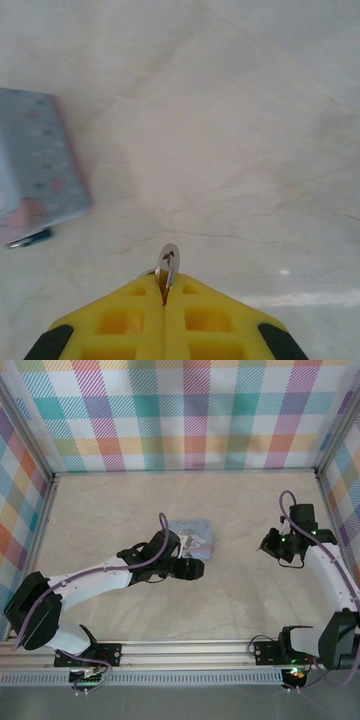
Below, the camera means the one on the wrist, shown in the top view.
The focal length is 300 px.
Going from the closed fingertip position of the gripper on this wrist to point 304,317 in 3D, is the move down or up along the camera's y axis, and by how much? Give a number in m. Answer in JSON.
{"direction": "down", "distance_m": 0.061}

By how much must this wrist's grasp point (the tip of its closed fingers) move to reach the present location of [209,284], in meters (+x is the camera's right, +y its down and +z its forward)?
(0.029, 0.049, 0.148)

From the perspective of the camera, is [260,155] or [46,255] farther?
[46,255]

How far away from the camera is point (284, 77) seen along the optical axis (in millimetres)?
194

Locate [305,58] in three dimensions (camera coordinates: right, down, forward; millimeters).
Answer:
(78, -75, 188)

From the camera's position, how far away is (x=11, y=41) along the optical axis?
299 mm

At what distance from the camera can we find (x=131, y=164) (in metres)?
0.256

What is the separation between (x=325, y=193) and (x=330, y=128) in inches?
1.60

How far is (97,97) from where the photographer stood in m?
0.261

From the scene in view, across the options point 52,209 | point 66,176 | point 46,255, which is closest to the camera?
point 52,209

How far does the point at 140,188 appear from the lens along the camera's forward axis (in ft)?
0.839

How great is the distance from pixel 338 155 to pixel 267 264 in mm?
89

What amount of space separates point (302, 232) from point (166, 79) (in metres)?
0.149

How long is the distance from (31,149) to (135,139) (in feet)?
0.285

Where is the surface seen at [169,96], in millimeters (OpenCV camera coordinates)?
(-9, -65, 231)

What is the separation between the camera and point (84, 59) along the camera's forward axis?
0.855 ft

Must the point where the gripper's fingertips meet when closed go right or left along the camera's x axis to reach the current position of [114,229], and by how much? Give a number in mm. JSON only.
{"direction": "left", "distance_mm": 57}

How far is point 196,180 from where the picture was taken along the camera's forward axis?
23.2cm

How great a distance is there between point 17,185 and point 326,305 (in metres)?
0.236

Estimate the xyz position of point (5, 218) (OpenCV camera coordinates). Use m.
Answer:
(-0.140, 0.031, 0.227)

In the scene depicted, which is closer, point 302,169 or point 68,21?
point 302,169

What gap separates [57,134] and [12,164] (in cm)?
6.0

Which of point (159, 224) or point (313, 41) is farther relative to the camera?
point (159, 224)

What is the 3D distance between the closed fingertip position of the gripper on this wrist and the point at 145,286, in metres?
0.012

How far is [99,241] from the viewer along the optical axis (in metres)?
0.286

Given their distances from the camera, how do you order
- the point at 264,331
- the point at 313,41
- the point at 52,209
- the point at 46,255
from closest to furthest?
the point at 264,331 < the point at 313,41 < the point at 52,209 < the point at 46,255

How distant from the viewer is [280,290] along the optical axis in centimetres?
21.6
